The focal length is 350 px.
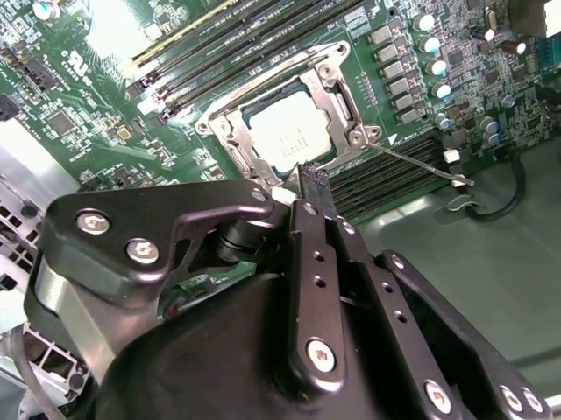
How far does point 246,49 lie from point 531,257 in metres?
0.191

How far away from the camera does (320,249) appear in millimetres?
99

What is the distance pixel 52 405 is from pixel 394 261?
220mm

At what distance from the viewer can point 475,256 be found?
0.200 meters

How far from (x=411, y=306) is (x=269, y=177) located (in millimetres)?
143

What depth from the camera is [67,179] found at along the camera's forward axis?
0.233 m

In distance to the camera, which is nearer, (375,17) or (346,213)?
(375,17)

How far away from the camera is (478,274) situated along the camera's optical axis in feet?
0.629

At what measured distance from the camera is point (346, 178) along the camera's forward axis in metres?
0.238

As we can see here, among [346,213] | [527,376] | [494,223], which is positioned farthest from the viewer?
[346,213]

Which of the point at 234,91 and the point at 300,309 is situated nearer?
the point at 300,309

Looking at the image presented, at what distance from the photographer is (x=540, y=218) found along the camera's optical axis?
19.5 cm

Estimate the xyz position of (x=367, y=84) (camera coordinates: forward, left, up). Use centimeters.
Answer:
(20.6, -5.2, 7.4)

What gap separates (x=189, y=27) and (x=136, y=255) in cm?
15.7

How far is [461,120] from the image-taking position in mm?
221

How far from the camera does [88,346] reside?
2.62 inches

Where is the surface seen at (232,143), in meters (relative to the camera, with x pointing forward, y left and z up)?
(0.217, 0.029, 0.041)
